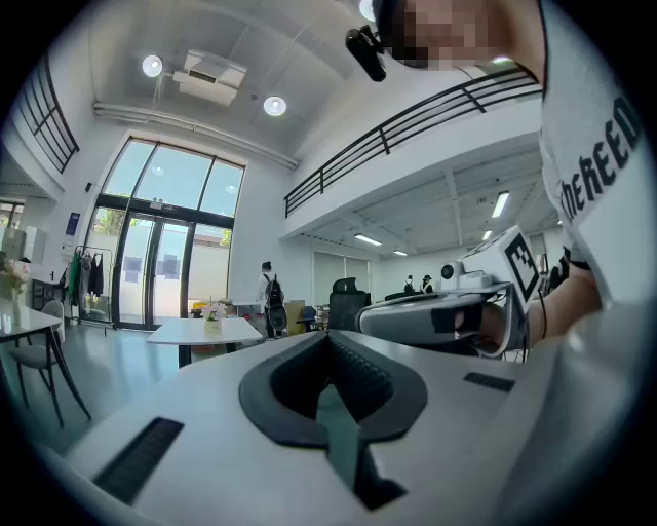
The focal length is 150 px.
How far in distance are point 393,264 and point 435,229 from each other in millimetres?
2355

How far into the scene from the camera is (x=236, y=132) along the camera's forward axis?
2.852 metres

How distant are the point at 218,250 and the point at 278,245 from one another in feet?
4.943

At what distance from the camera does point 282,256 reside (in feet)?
13.219

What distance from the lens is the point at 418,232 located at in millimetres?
4163

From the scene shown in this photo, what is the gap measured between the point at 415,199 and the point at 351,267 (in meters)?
3.614

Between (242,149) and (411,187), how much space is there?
4.217 m

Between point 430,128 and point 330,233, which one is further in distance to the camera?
point 330,233

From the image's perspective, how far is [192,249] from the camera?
276.7cm

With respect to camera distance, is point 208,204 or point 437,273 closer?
point 208,204

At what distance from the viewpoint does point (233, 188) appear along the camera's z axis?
136.16 inches

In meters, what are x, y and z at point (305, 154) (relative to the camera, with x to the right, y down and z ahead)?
(-0.622, -2.941, 3.853)

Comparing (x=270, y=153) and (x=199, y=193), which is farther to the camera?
(x=270, y=153)

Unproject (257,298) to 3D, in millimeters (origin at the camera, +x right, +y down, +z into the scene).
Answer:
(-1366, 769, 2801)

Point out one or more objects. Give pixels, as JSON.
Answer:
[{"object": "dark balcony railing", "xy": [411, 118]}]

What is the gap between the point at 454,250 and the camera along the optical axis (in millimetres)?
4594

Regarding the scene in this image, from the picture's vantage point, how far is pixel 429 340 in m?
0.084

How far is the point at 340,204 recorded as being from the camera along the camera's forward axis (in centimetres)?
255.9
